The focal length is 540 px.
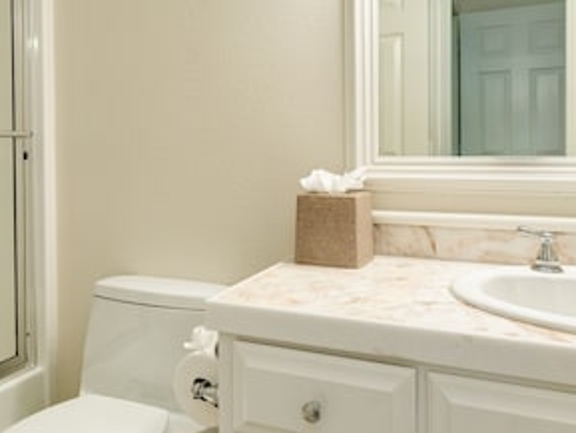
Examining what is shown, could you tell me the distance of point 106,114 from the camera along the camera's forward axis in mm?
1643

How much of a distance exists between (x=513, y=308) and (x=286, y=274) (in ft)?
1.49

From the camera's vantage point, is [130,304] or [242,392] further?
[130,304]

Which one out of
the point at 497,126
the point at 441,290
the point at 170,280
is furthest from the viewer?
the point at 170,280

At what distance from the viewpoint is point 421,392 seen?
0.88 m

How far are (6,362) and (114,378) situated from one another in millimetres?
464

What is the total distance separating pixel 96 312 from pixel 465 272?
0.99 meters

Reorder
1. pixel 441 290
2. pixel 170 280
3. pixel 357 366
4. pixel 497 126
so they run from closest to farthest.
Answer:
1. pixel 357 366
2. pixel 441 290
3. pixel 497 126
4. pixel 170 280

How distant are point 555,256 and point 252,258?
0.73 metres

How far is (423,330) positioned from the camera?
869mm

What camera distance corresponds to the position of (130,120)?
162 centimetres

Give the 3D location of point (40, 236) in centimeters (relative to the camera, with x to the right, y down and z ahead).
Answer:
(-81, 6, 172)

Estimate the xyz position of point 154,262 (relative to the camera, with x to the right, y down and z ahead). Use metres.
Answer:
(-0.41, 0.13, 1.64)

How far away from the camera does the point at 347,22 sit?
1.35 meters

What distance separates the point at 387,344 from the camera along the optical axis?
2.91 ft

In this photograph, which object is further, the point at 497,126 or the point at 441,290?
the point at 497,126

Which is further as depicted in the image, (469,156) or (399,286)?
(469,156)

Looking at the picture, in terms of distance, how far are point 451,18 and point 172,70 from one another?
2.54 feet

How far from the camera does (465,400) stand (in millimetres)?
860

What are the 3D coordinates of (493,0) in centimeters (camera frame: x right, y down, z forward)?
(47, -50, 127)

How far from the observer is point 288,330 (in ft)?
3.09

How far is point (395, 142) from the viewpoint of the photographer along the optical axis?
138 cm

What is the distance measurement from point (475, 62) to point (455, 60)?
0.15ft
